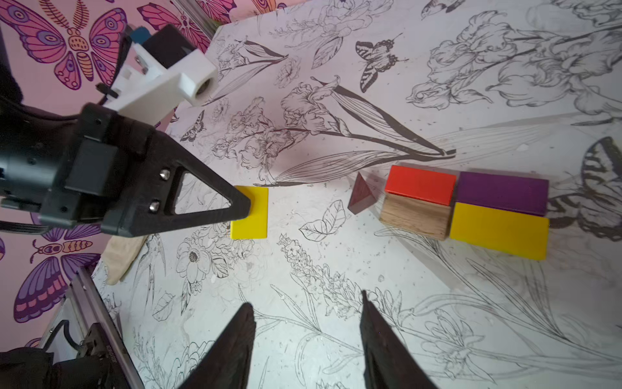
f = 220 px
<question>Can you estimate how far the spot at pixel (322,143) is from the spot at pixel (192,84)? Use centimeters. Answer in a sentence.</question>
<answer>The straight-line distance between the spot at pixel (192,84) and the spot at pixel (322,143) is 18.6 cm.</answer>
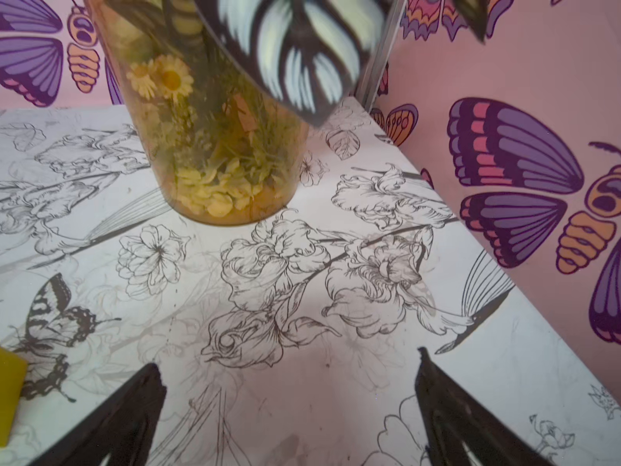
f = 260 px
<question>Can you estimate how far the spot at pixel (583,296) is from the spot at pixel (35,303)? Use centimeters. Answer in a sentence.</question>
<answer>The straight-line distance between the spot at pixel (35,303) and the spot at pixel (583,296) is 43.3 cm.</answer>
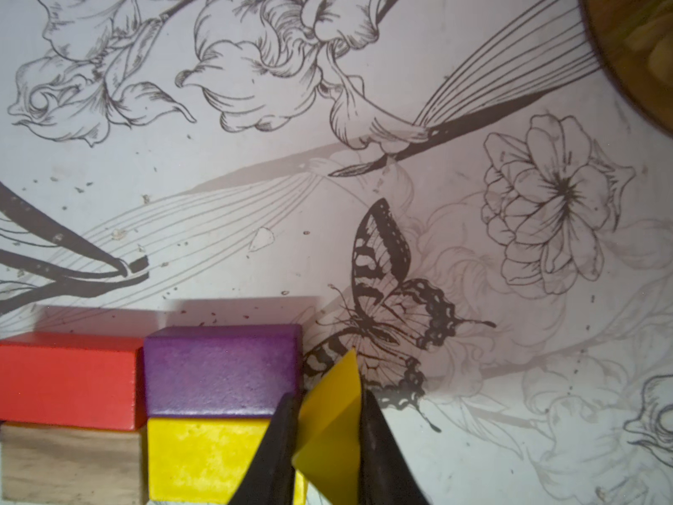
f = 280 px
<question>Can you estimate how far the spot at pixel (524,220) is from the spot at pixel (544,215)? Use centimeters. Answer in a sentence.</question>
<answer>The straight-line distance between the spot at pixel (544,215) and the spot at pixel (524,220) is 0.8 cm.</answer>
